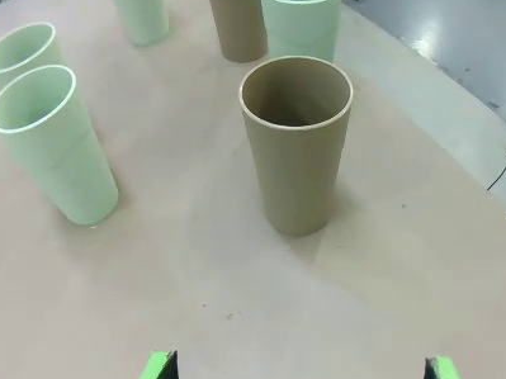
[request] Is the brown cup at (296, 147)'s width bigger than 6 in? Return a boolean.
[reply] false
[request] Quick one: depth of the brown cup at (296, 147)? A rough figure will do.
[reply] Roughly 33 cm from the viewpoint.
